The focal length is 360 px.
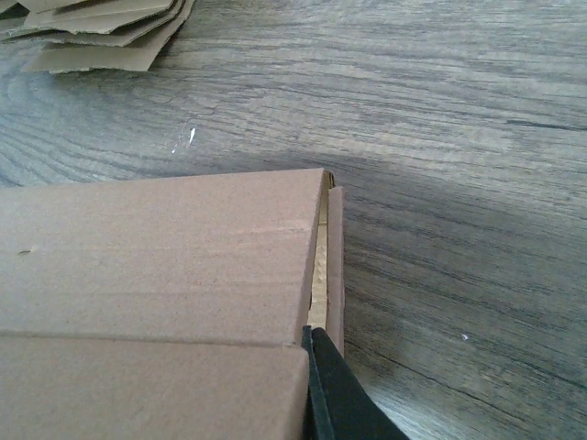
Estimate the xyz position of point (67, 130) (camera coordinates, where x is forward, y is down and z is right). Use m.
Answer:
(0.309, -0.078, -0.196)

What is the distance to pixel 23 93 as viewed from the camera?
358 mm

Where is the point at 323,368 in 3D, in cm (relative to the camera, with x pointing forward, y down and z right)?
(7.0, 2.9, 0.6)

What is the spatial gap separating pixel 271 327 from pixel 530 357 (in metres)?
0.125

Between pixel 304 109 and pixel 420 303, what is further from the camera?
pixel 304 109

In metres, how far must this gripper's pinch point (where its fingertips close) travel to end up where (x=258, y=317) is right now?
0.027

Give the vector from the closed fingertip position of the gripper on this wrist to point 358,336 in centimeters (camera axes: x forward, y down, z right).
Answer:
(7.3, 2.1, 3.0)

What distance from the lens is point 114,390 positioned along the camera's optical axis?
6.0 centimetres

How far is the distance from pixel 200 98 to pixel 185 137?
0.031 m

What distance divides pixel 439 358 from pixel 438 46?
0.160 meters

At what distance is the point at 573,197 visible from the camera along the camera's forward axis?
0.149m

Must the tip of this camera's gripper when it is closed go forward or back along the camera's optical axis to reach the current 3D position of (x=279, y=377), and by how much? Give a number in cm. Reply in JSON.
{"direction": "back", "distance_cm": 3.5}

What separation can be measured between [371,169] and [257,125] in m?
0.082

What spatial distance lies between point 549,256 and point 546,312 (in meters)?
0.023

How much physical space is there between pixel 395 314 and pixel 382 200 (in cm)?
5.6

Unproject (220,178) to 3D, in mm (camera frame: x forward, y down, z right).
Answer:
(147, -17, -29)

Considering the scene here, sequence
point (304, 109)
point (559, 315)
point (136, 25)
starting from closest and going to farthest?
point (559, 315) < point (304, 109) < point (136, 25)

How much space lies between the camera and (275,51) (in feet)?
0.782

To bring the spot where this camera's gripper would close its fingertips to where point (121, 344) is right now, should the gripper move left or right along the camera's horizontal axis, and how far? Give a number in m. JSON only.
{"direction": "left", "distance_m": 0.035}

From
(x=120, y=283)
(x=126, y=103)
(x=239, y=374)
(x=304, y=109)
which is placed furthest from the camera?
(x=126, y=103)

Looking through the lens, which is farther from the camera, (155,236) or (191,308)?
(155,236)

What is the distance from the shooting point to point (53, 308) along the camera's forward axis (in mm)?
83

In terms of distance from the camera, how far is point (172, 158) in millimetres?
249

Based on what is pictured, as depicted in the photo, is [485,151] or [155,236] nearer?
[155,236]

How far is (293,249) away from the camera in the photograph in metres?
0.095

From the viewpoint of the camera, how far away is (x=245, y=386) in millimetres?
62

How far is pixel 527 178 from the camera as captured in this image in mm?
158
